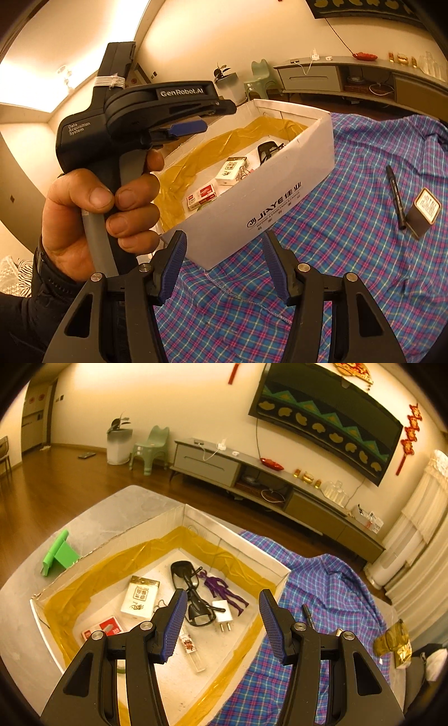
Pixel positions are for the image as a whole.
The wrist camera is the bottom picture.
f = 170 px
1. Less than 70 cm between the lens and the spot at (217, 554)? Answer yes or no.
Yes
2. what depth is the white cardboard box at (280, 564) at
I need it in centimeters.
It's 26.1 cm away.
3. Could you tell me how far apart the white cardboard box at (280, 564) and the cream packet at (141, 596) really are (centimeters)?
That's roughly 23.2 cm.
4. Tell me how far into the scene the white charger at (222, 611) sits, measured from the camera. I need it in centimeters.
Looks like 28.4 cm.
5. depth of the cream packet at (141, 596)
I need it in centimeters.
Close to 25.7 cm.
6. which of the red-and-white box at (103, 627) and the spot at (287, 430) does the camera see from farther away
the spot at (287, 430)
